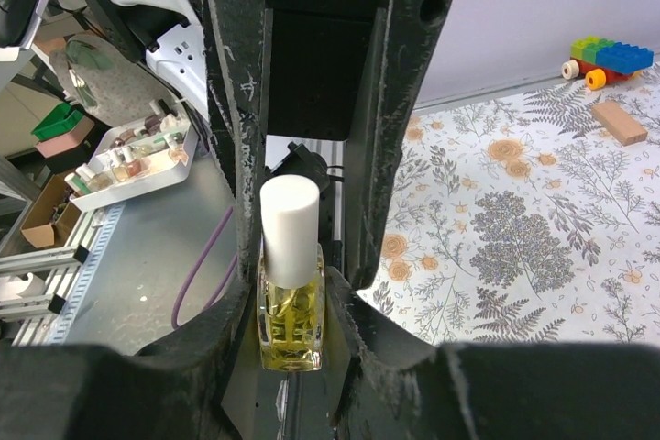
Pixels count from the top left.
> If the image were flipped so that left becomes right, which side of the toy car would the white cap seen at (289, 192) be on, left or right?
Right
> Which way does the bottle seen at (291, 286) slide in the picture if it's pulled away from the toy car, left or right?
Left
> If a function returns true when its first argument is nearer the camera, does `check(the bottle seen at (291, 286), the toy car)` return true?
Yes
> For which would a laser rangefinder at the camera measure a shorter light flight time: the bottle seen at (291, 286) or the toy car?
The bottle
